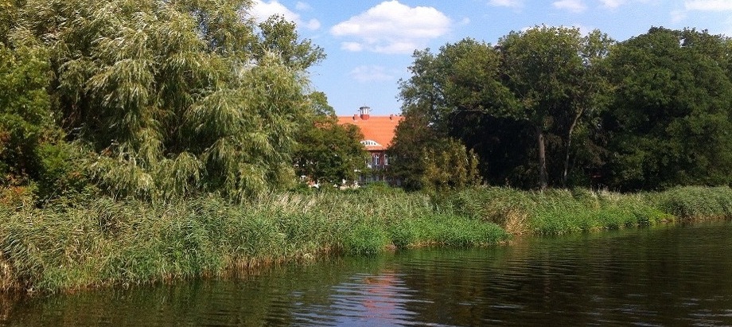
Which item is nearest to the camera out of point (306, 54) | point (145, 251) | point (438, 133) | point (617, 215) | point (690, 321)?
point (690, 321)

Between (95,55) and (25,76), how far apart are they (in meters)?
3.02

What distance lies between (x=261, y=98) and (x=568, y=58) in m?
31.1

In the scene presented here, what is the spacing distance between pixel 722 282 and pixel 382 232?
33.8 ft

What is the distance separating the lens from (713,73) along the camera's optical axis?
49938mm

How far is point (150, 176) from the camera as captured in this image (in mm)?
18922

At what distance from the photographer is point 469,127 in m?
52.5

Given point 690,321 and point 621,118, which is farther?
point 621,118

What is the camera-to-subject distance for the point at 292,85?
23406mm

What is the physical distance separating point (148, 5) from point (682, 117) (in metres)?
40.6

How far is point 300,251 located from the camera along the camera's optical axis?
20172 mm

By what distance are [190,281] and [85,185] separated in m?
4.18

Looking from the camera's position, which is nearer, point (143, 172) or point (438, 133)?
point (143, 172)

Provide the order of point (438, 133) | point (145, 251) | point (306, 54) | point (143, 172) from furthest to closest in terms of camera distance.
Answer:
point (438, 133), point (306, 54), point (143, 172), point (145, 251)

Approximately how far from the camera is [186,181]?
20188mm

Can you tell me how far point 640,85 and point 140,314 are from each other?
4468 cm

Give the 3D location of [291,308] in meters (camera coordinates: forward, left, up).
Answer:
(13.71, 1.43, -2.79)

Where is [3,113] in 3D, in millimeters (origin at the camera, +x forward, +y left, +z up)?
(16703, 8513, 1177)

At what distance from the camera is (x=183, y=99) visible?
20.7m

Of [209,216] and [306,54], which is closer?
[209,216]

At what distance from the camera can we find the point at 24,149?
17719mm

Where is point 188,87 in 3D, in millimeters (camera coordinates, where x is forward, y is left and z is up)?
(20984, 5248, 2254)

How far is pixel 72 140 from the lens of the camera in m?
20.0
